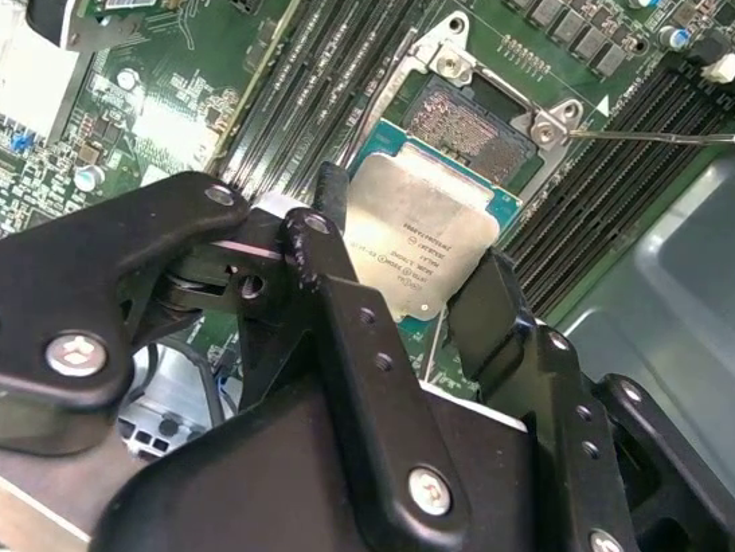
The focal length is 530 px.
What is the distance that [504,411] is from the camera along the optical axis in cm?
10.9

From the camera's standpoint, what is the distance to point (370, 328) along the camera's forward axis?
0.083 metres

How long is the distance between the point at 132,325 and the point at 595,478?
0.252 ft

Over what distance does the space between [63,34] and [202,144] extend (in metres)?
0.082

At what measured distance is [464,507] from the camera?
63 millimetres

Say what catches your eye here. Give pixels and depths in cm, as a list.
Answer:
- socket (477,124): 20.5 cm
- cpu (429,231): 14.3 cm

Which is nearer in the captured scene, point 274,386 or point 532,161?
point 274,386

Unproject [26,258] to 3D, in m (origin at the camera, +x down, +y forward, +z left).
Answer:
(-0.002, 0.068, 0.044)

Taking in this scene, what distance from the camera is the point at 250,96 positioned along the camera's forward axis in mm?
203

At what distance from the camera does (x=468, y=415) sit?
8.8 cm

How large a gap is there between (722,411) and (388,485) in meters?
0.152

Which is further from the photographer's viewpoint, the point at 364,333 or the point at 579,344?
the point at 579,344

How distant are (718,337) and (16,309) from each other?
199 millimetres

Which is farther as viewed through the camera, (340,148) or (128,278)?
(340,148)

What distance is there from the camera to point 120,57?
0.648ft

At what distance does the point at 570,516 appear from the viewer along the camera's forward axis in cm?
7.0

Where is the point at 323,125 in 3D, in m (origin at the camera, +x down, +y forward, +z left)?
(-0.059, 0.207, 0.017)

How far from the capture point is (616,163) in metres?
0.212
